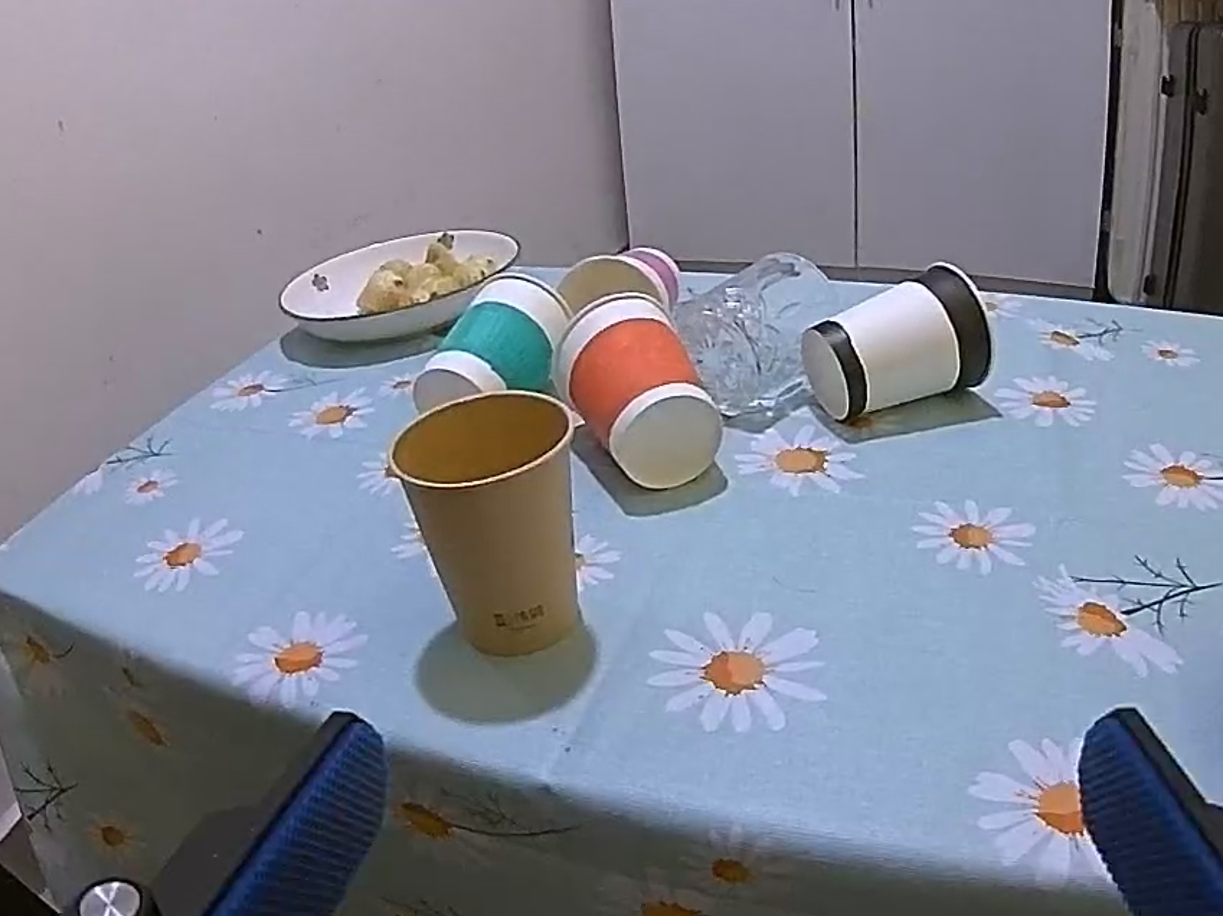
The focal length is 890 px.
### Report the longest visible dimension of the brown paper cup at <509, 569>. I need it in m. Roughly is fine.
The longest side of the brown paper cup at <509, 569> is approximately 0.10 m.

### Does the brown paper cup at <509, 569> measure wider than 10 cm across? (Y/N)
N

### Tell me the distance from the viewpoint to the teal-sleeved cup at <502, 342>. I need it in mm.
The teal-sleeved cup at <502, 342> appears at a camera distance of 481 mm.

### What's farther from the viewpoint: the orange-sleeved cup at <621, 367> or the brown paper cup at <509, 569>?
For the orange-sleeved cup at <621, 367> versus the brown paper cup at <509, 569>, the deeper object is the orange-sleeved cup.

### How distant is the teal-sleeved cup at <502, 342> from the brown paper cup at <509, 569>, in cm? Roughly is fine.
The brown paper cup at <509, 569> and the teal-sleeved cup at <502, 342> sit about 20 cm from each other.

